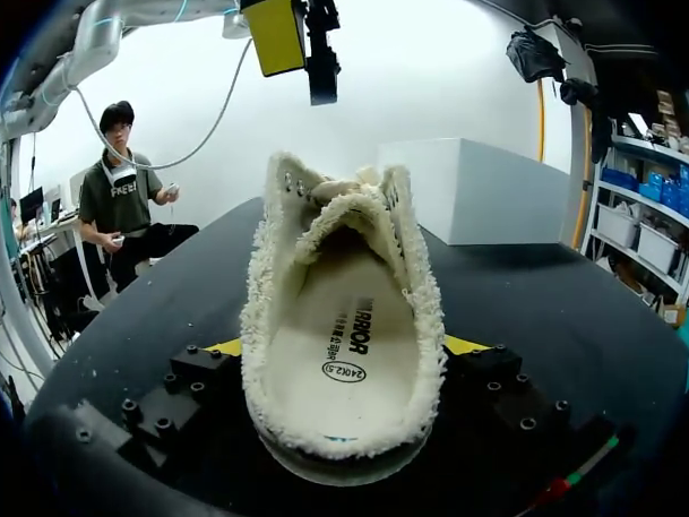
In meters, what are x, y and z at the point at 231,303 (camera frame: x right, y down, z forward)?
(-0.086, 0.035, 0.165)

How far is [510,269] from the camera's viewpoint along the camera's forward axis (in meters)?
0.23

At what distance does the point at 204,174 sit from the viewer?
4.568 ft

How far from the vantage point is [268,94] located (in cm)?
119.5

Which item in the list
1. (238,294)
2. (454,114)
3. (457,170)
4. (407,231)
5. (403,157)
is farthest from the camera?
(454,114)

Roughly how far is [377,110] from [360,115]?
0.11m

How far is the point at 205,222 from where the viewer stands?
1.54 m

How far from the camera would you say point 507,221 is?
28.9cm

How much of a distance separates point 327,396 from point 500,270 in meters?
0.24

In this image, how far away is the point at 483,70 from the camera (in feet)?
3.47

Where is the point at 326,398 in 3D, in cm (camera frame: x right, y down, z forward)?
(-0.6, 4.6, 6.8)

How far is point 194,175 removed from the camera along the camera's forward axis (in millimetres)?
1387

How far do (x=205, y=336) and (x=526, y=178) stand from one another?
0.42 metres

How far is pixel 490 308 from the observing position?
162 millimetres

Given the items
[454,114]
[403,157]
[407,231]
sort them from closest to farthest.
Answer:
[407,231]
[403,157]
[454,114]

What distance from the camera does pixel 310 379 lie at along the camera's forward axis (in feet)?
0.25

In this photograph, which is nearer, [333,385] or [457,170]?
[333,385]

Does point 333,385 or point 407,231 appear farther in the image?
point 407,231

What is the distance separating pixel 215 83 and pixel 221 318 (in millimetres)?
1729

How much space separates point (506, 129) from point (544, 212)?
1504mm

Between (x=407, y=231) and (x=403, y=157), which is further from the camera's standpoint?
(x=403, y=157)

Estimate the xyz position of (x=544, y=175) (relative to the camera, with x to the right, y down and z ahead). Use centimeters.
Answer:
(32.0, -13.1, 26.3)

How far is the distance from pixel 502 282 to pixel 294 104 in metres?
1.50
